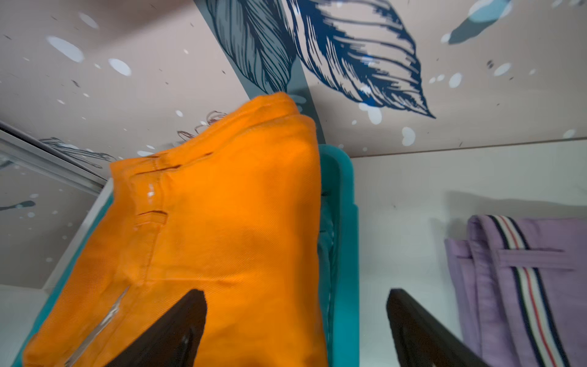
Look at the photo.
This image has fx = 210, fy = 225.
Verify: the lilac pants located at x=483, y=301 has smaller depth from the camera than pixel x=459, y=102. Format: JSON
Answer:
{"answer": true}
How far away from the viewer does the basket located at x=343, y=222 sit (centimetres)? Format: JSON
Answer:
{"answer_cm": 18}
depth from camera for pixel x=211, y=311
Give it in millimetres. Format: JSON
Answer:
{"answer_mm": 156}
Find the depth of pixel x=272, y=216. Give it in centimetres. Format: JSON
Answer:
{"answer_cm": 17}
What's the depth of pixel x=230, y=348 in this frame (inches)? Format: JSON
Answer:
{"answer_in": 6}
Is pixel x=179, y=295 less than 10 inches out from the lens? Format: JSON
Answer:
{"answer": true}
